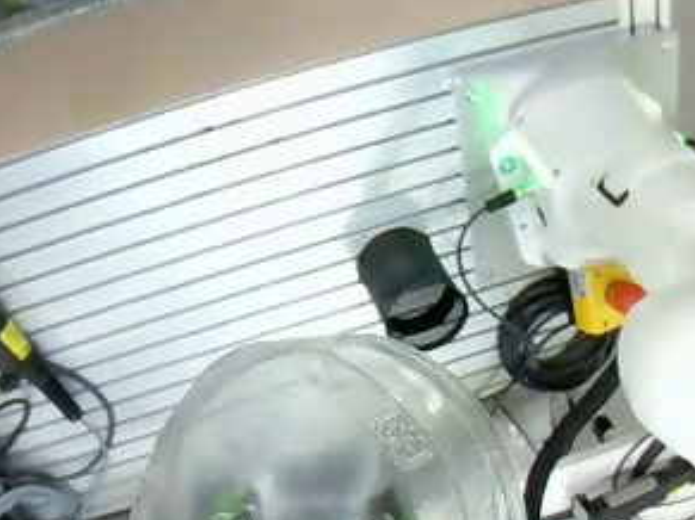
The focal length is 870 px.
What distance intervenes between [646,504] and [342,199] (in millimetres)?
540

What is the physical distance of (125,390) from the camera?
0.876 m

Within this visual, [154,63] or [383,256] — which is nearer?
[154,63]

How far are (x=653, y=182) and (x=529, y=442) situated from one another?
0.443 m

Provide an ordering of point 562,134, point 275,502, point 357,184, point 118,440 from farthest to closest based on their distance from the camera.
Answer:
point 118,440
point 357,184
point 562,134
point 275,502

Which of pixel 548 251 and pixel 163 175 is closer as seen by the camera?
pixel 163 175

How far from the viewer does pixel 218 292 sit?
84.2 cm

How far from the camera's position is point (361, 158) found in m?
0.807

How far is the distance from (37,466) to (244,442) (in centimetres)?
88.0

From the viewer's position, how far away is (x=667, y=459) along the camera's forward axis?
1.015 metres

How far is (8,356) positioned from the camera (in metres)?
0.777

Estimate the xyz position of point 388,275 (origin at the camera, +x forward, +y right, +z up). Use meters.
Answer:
(0.826, 0.039, -0.014)

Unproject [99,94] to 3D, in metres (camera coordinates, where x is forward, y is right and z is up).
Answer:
(0.552, -0.162, 0.112)

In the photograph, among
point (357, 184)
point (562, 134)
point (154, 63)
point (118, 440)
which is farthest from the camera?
point (118, 440)

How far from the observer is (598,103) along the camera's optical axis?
760 millimetres

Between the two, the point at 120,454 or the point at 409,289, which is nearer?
the point at 409,289

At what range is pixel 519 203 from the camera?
32.45 inches

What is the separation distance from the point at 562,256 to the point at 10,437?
1.964ft

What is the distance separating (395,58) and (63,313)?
394 millimetres

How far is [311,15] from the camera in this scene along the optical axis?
0.562m

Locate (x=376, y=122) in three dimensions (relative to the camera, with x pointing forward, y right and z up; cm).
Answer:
(78.9, 2.7, 12.6)

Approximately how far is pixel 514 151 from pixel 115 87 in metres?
0.394

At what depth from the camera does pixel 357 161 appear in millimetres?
807
